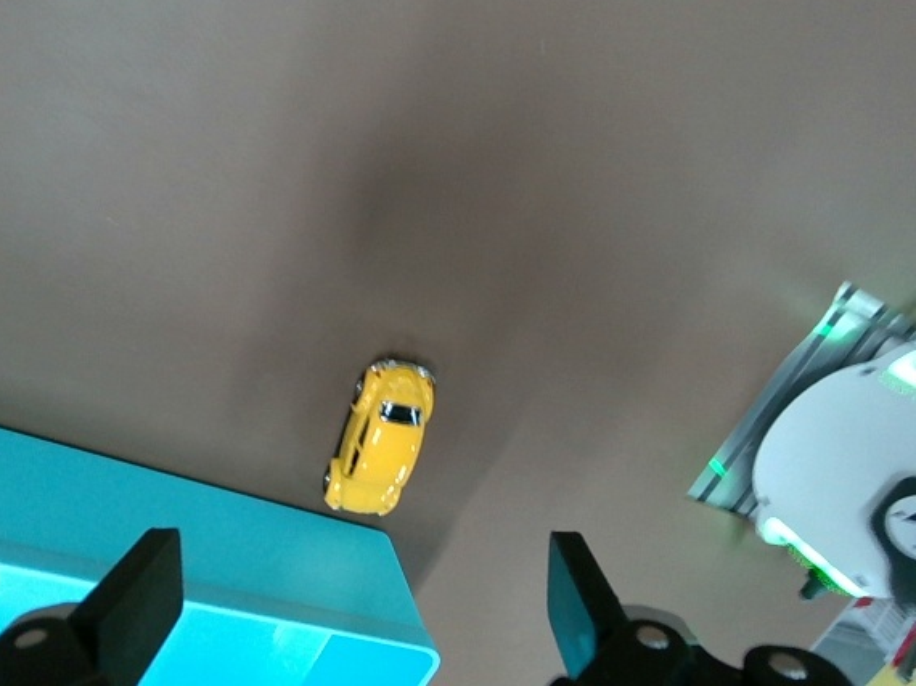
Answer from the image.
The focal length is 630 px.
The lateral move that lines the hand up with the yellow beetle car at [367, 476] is 0.014 metres to the left.
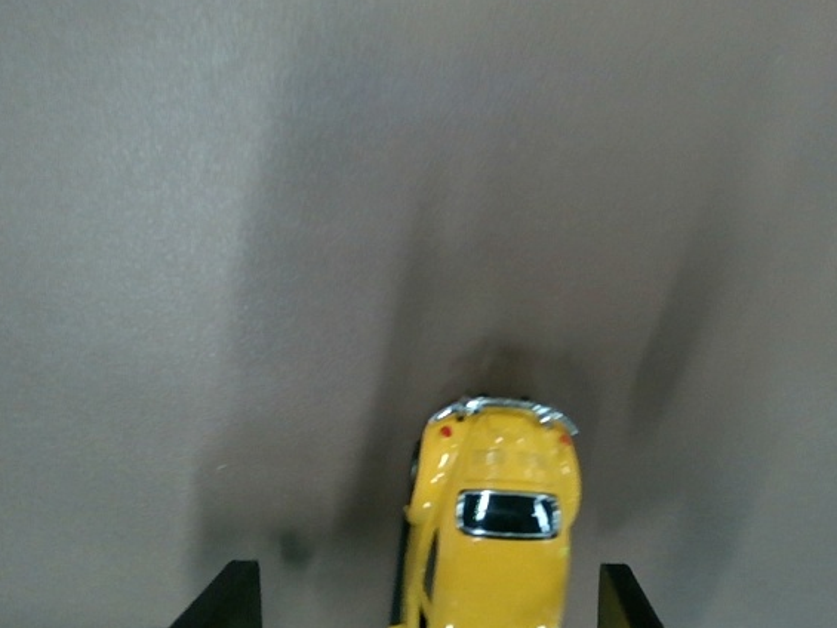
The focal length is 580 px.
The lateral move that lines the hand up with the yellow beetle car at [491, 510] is 0.016 metres to the right.
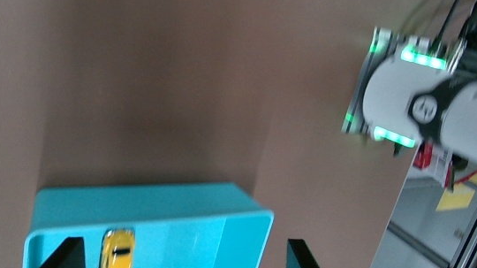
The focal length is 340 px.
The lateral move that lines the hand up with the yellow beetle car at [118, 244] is 0.119 metres to the left.
